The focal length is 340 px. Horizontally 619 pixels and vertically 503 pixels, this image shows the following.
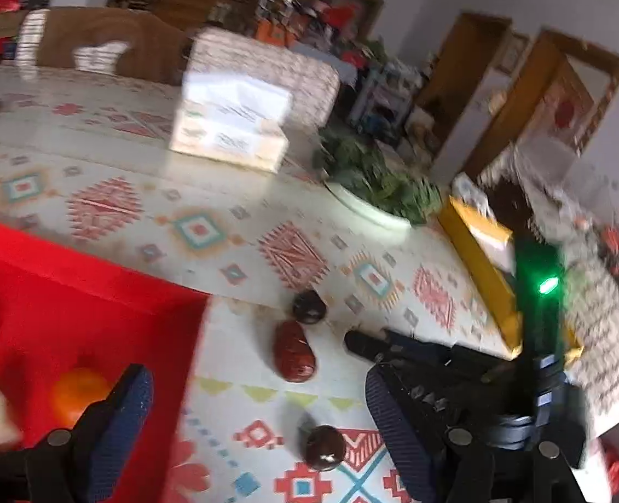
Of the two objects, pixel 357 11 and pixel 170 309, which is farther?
pixel 357 11

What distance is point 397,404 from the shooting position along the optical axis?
89 mm

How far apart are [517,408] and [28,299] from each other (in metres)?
0.290

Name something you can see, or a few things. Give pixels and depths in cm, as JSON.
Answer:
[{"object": "red tray", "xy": [41, 258], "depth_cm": 17.0}]

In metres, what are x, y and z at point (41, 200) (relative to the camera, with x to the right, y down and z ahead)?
(-0.235, -0.052, 0.229)

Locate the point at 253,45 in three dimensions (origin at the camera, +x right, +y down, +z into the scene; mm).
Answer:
(-126, -547, 764)

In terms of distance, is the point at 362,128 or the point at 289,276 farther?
the point at 362,128

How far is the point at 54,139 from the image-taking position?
301 mm

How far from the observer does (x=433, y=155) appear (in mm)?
3216

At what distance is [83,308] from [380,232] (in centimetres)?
36.0

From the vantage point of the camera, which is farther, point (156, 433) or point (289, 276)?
point (289, 276)

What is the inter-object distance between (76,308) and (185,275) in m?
0.090

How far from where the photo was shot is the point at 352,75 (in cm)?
262.7

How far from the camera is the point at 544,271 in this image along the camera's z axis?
13.0cm

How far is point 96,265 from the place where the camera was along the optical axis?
0.176m

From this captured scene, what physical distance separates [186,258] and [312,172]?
0.923 feet

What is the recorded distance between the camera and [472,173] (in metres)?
2.643

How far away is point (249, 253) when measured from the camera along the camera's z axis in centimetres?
29.7
